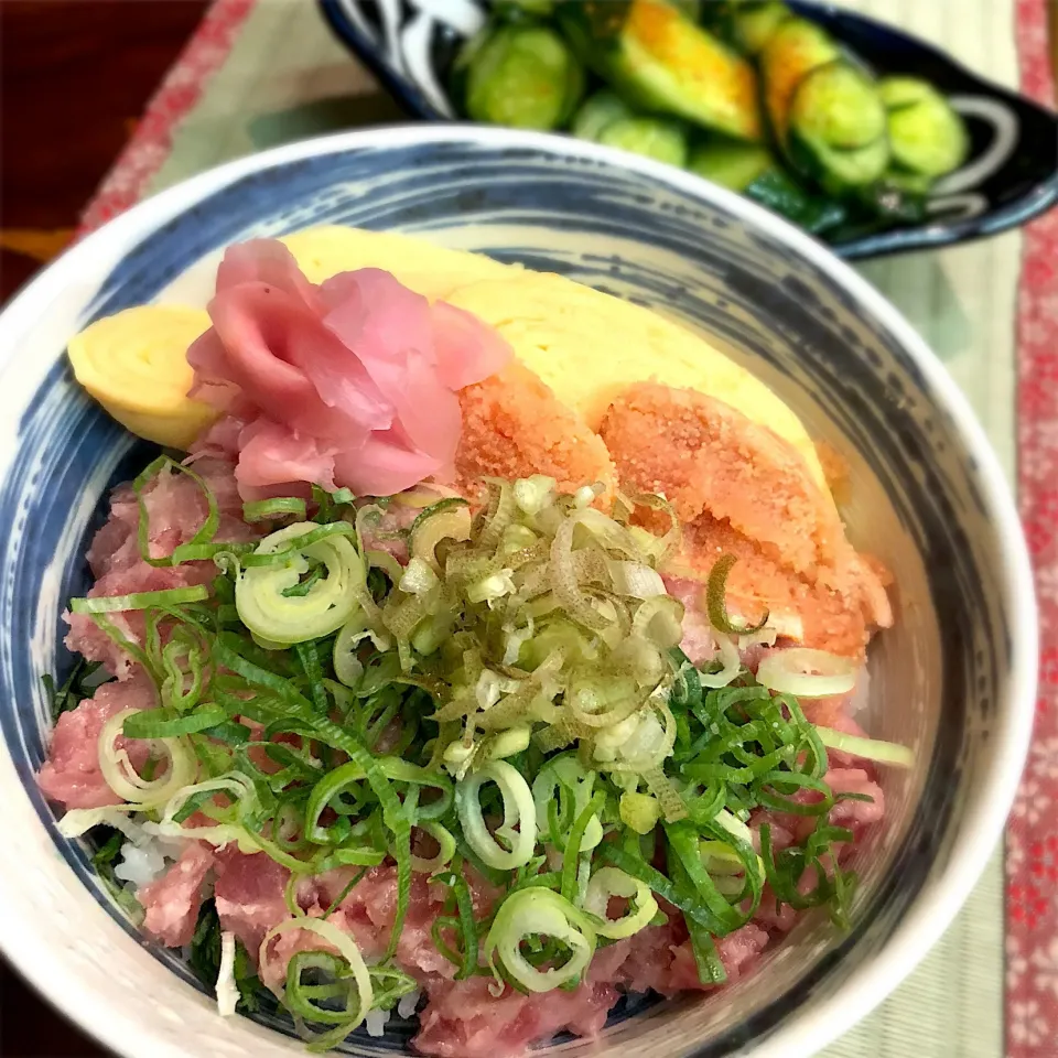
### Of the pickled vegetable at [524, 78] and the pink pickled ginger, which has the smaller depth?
the pink pickled ginger

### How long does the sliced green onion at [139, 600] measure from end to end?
~20 mm

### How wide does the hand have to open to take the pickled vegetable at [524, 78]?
~27 mm

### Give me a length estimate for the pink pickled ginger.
~46 mm

